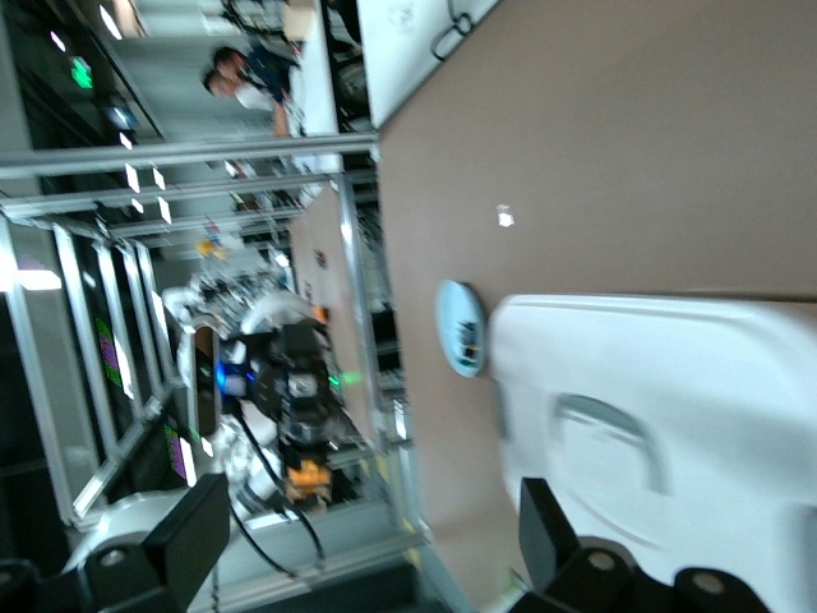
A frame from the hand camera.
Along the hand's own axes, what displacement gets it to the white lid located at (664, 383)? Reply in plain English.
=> 6.1 inches to the right, 0.1 inches up and 4.6 inches forward to reach the white lid located at (664, 383).
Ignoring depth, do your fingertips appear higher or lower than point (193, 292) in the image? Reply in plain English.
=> In the image, the fingertips appear lower than point (193, 292).
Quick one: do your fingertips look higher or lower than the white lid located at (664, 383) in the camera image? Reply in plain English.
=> The fingertips are lower in the camera image.
